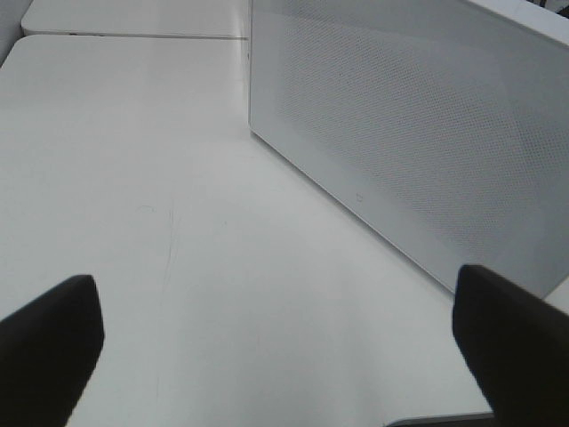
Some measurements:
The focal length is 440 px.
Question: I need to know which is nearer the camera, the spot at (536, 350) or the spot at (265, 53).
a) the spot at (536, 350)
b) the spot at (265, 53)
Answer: a

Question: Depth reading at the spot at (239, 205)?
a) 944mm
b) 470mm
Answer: b

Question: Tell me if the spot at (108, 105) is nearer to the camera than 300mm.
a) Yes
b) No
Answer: b

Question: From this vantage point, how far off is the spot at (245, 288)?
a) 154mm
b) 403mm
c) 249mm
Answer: b

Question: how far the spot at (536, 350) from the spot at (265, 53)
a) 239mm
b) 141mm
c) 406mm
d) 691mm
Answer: c

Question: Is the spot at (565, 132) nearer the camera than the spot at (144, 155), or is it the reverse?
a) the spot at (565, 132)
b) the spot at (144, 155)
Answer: a

